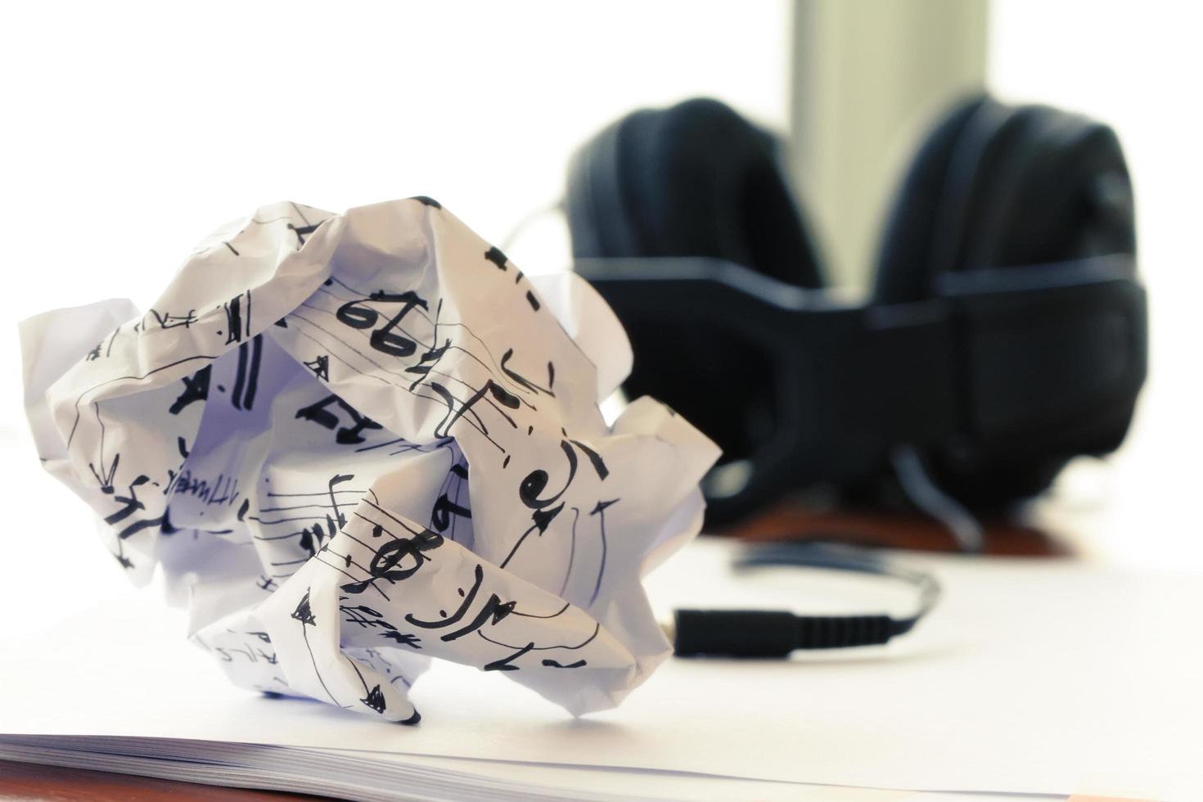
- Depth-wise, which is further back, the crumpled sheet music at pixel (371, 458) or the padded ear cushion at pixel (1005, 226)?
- the padded ear cushion
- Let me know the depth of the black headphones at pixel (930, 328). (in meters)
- 0.379 m
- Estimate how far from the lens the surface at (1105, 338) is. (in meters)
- 0.385 m
